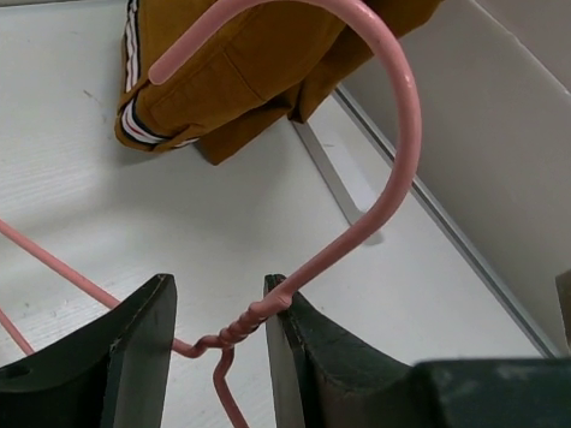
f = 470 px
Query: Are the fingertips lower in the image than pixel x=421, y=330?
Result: nope
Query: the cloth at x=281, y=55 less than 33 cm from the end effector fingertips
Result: yep
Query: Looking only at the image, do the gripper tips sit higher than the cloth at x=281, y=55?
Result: nope
